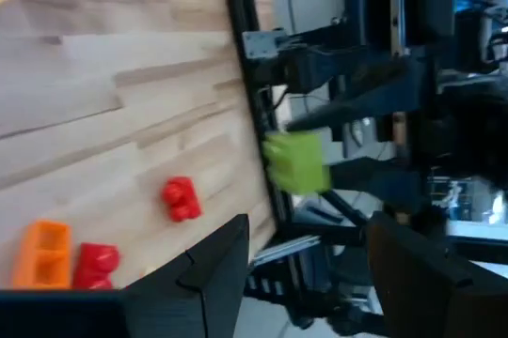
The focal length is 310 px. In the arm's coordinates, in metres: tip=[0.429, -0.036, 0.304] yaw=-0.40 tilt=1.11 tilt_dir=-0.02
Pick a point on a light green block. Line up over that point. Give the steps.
Light green block: at (298, 173)
Spot straight below the gripper: left of the image
Offset right in the image ≈ 0.048 m
Offset up in the image ≈ 0.018 m
Image right, in the arm's axes = (cos(yaw), sin(yaw)) = (cos(-0.40), sin(-0.40)) = (0.921, -0.389)
Image up, in the arm's axes = (-sin(yaw), cos(yaw)) = (0.389, 0.921)
Move = offset right × image right + offset up × image up = 0.048 × (0.921, -0.389) + 0.018 × (0.389, 0.921) = (0.051, -0.002) m
New position = tip + move = (0.429, -0.036) + (0.051, -0.002) = (0.480, -0.038) m
Distance to move = √(0.051² + (-0.002)²) = 0.051 m
Lined up before the move (within 0.02 m)? 0.051 ≥ 0.02, so no
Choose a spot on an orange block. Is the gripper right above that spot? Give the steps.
Orange block: at (41, 273)
Spot straight below the gripper: left of the image
Offset right in the image ≈ 0.038 m
Offset up in the image ≈ -0.075 m
Image right, in the arm's axes = (cos(yaw), sin(yaw)) = (cos(-0.40), sin(-0.40)) = (0.921, -0.389)
Image up, in the arm's axes = (-sin(yaw), cos(yaw)) = (0.389, 0.921)
Move = offset right × image right + offset up × image up = 0.038 × (0.921, -0.389) + (-0.075) × (0.389, 0.921) = (0.006, -0.084) m
New position = tip + move = (0.429, -0.036) + (0.006, -0.084) = (0.435, -0.120) m
Distance to move = √(0.006² + (-0.084)²) = 0.084 m
Lined up (within 0.02 m)? 0.084 ≥ 0.02, so no
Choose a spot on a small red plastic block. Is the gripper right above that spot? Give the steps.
Small red plastic block: at (100, 254)
Spot straight below the gripper: left of the image
Offset right in the image ≈ 0.096 m
Offset up in the image ≈ -0.072 m
Image right, in the arm's axes = (cos(yaw), sin(yaw)) = (cos(-0.40), sin(-0.40)) = (0.921, -0.389)
Image up, in the arm's axes = (-sin(yaw), cos(yaw)) = (0.389, 0.921)
Move = offset right × image right + offset up × image up = 0.096 × (0.921, -0.389) + (-0.072) × (0.389, 0.921) = (0.060, -0.104) m
New position = tip + move = (0.429, -0.036) + (0.060, -0.104) = (0.489, -0.140) m
Distance to move = √(0.060² + (-0.104)²) = 0.120 m
Lined up (within 0.02 m)? 0.120 ≥ 0.02, so no
